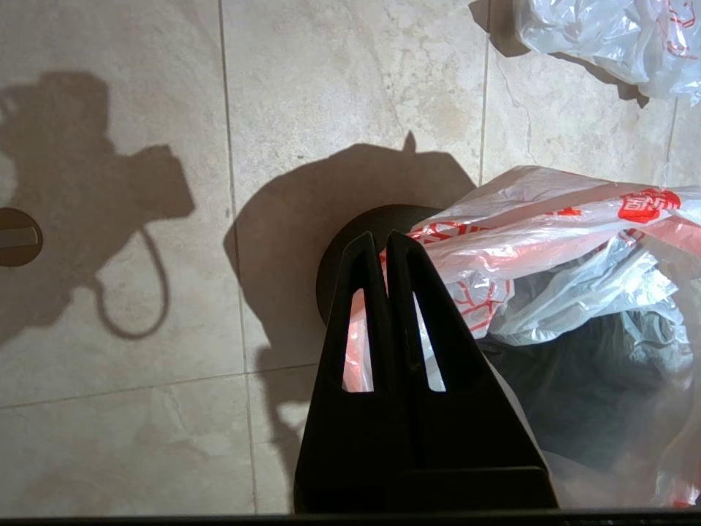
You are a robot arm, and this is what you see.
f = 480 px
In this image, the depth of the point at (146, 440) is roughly 0.548 m.
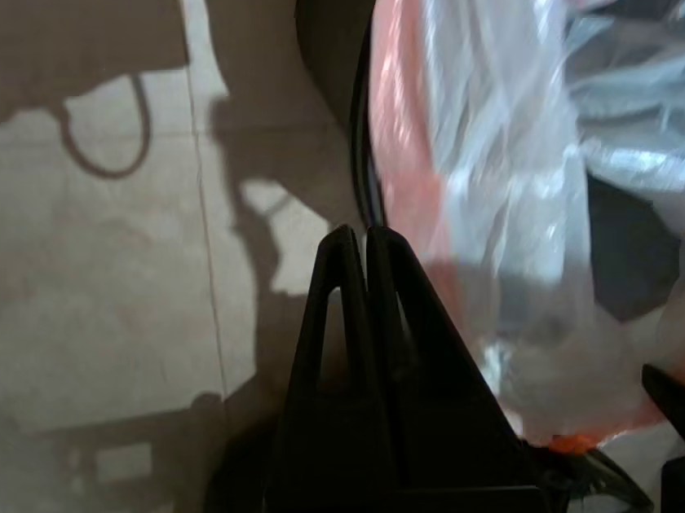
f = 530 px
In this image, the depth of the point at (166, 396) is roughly 0.593 m.
